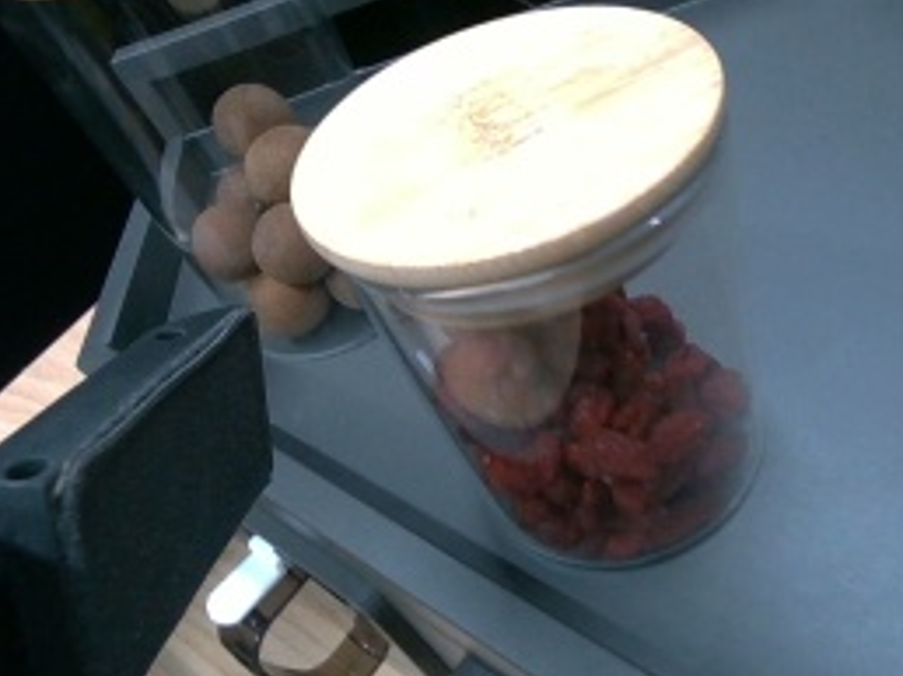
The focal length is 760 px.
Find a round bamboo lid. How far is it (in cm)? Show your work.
Position in the image: (523, 134)
Edge pixels: (301, 226), (720, 68)
Apparent size = sqrt((720 - 301)^2 + (226 - 68)^2) = 448 px
Actual size: about 6.3 cm
Distance from the camera = focal length * actual size / apparent size = 760 * 6.3 / 448 = 10.7 cm
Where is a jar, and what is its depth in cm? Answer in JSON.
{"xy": [498, 187], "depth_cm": 10.1}
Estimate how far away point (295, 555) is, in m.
0.179
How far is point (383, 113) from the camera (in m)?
0.124
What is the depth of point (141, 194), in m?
0.184
